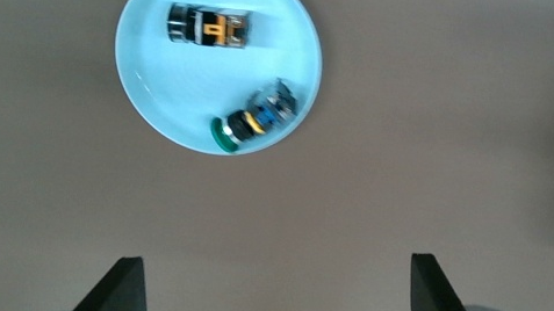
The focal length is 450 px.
### Tool tip moves 8 in along its heading. Still short of the light blue plate seen at column 182, row 85 afterwards?
Yes

### Sideways, where's the light blue plate seen at column 182, row 85 compared to the fingertips?
That's 4.4 in to the left.

